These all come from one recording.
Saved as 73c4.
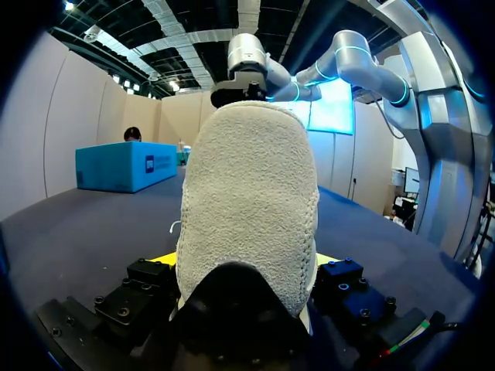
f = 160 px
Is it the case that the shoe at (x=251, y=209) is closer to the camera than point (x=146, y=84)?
yes
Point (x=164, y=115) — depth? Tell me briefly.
Roughly 237.7 centimeters from the viewpoint.
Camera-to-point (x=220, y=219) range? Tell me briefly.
Roughly 6.0 centimeters.
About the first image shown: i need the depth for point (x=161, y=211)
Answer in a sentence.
That's 27.6 centimeters.
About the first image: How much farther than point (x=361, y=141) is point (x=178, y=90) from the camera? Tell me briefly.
Estimated 284.8 centimeters.
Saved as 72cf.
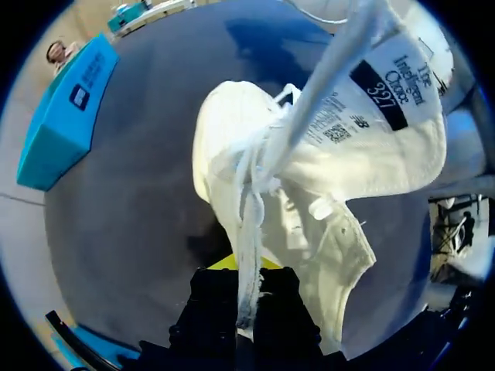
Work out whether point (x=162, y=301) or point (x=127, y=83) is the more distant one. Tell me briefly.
Probably point (x=127, y=83).
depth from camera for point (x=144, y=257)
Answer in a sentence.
I'd estimate 17.4 centimeters.
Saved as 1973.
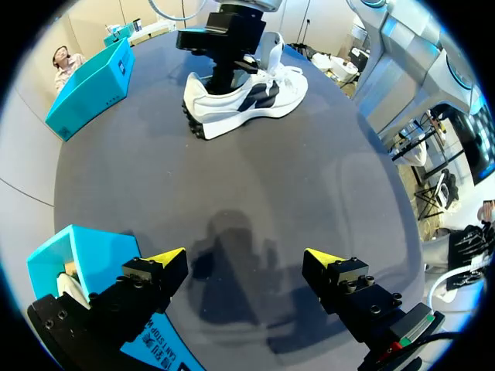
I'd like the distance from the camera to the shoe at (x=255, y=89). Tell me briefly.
Roughly 24.7 centimeters from the viewpoint.
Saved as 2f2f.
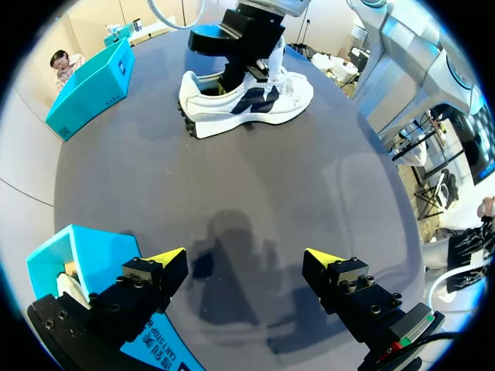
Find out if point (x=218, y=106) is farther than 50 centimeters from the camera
no
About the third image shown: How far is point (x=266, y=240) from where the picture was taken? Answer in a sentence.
It's about 24.6 centimeters away.
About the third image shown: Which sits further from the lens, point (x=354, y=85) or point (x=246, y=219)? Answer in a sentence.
I think point (x=354, y=85).
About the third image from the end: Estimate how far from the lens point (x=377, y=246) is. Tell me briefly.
Depth: 17.1 centimeters.
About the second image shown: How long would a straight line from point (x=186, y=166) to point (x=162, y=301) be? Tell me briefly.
Looks like 18.9 centimeters.
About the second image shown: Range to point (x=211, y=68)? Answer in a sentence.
Point (x=211, y=68) sits about 22.5 centimeters away.
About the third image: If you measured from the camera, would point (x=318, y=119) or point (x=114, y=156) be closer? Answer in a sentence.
Point (x=114, y=156) sits closer.
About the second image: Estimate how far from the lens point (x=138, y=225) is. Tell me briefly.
Close to 18.2 centimeters.
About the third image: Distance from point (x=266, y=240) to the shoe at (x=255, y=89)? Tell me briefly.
Approximately 25.4 centimeters.
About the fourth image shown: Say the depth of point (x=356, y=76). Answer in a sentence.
The camera is 158.7 centimeters from point (x=356, y=76).
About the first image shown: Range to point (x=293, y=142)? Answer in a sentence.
I'd say 6.5 centimeters.
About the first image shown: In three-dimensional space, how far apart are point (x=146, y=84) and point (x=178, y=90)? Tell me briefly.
Looks like 126.5 centimeters.
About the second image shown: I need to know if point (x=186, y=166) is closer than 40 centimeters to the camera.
yes
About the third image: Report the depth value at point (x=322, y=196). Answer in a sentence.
It's roughly 27.5 centimeters from the lens.
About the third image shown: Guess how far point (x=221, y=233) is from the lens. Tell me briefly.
24.5 centimeters from the camera.
